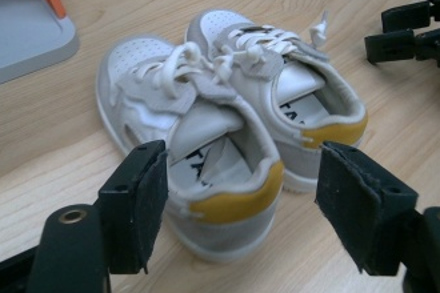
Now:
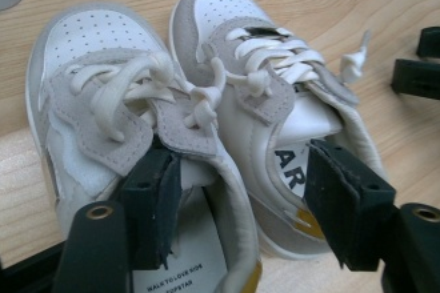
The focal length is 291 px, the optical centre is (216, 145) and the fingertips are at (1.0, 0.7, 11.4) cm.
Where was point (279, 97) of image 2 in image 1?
[271, 61]
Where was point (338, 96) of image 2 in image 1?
[313, 56]
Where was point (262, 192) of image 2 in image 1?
[274, 127]
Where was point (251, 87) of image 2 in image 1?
[251, 57]
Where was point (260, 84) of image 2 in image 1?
[256, 53]
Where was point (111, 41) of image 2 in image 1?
[150, 54]
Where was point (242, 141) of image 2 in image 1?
[253, 97]
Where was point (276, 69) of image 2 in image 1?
[266, 47]
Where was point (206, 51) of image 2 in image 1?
[216, 45]
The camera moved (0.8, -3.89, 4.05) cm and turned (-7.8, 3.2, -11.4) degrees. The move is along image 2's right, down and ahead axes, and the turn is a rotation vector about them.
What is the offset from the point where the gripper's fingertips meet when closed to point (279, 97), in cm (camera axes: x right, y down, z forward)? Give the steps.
Match in image 1: (271, 61)
Lens distortion: small
Corrected for the turn = (271, 61) rotated by (7.8, -3.2, 11.4) degrees = (277, 29)
Parallax in y = 29 - 97 = -68 px
Pixels from centre = 29 - 145 = -116 px
Depth = (focal length · move down - pixels from centre · move ahead) / parallax = (291 · (-3.89) - (-116) · 4.05) / (-68) = (-1131.99 - (-469.8)) / (-68) = -662.19 / (-68) = 9.7 cm
Right of the camera = (x - centre x) · depth / focal length = (279 - 216) · 9.7 / 291 = 2.1 cm
Down from the camera = (y - centre y) · depth / focal length = (97 - 145) · 9.7 / 291 = -1.6 cm
From the fingertips = (right, down, depth) - fingertips = (2.1, -1.6, 9.7) - (1.0, 0.7, 11.4) = (1.1, -2.3, -1.7) cm
Is that point where the fingertips would close? no
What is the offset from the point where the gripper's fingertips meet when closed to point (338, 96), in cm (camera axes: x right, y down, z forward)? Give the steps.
Match in image 1: (313, 56)
Lens distortion: small
Corrected for the turn = (313, 56) rotated by (7.8, -3.2, 11.4) degrees = (319, 33)
Parallax in y = 33 - 96 = -63 px
Pixels from centre = 33 - 145 = -112 px
Depth = (focal length · move down - pixels from centre · move ahead) / parallax = (291 · (-3.89) - (-112) · 4.05) / (-63) = (-1131.99 - (-453.6)) / (-63) = -678.39 / (-63) = 10.8 cm
Right of the camera = (x - centre x) · depth / focal length = (338 - 216) · 10.8 / 291 = 4.5 cm
Down from the camera = (y - centre y) · depth / focal length = (96 - 145) · 10.8 / 291 = -1.8 cm
From the fingertips = (right, down, depth) - fingertips = (4.5, -1.8, 10.8) - (1.0, 0.7, 11.4) = (3.5, -2.5, -0.6) cm
Is that point where the fingertips would close? no
